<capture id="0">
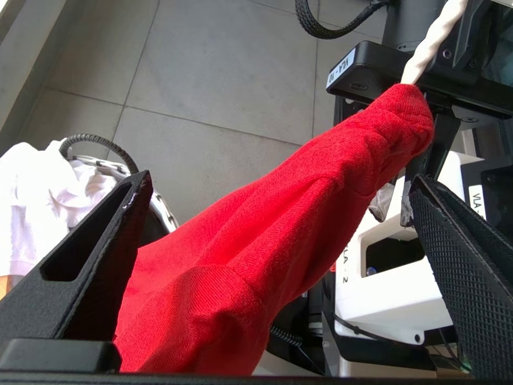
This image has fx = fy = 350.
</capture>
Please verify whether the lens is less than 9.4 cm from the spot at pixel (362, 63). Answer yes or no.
No.

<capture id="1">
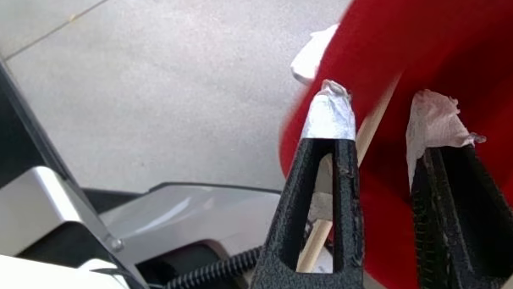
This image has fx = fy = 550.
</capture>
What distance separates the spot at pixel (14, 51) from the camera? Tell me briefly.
112.2 cm or so.

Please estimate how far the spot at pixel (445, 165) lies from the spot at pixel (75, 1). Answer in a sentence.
I'd say 114.0 cm.

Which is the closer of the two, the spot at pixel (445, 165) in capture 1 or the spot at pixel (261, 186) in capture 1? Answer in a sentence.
The spot at pixel (445, 165) in capture 1 is the nearer one.

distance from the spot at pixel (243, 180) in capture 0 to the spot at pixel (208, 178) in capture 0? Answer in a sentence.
I'd say 10.6 cm.

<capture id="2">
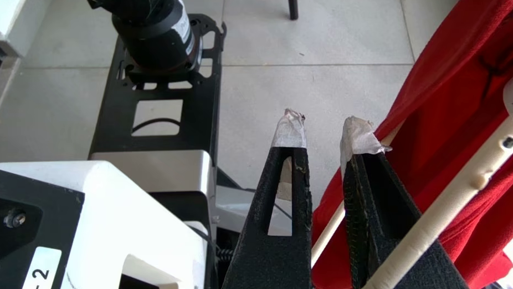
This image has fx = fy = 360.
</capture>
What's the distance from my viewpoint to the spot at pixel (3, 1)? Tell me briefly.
Roughly 121.0 cm.

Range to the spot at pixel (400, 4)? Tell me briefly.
Maybe 120.9 cm.

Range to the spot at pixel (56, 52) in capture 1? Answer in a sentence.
I'd say 109.8 cm.

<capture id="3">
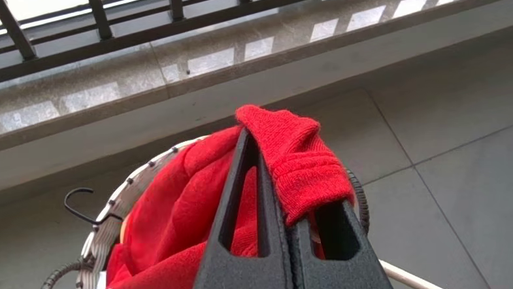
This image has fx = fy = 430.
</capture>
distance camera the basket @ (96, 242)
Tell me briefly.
Around 57.2 cm.

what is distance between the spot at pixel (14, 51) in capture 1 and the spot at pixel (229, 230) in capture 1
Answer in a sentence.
I'd say 71.3 cm.

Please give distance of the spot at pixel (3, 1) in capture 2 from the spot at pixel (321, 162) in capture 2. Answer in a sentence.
It comes to 112.6 cm.

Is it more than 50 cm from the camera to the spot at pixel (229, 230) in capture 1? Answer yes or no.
Yes.

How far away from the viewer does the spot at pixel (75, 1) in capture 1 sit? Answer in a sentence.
The camera is 113.3 cm from the spot at pixel (75, 1) in capture 1.

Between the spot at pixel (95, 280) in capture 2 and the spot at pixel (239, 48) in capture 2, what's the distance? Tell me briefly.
Around 106.6 cm, point to point.

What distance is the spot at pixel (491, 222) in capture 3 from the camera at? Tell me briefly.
About 99.9 cm from the camera.

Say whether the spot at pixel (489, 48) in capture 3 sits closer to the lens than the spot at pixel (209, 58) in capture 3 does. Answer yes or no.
No.

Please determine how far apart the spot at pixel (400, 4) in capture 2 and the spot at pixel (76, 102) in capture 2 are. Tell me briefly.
About 111.2 cm, straight-line.

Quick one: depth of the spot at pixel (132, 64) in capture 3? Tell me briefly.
76.6 cm.

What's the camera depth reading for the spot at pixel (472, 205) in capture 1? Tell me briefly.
Estimated at 9.3 cm.

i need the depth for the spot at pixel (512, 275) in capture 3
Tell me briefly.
Estimated at 94.9 cm.

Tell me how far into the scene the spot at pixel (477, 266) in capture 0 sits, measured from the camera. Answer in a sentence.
That's 8.0 cm.

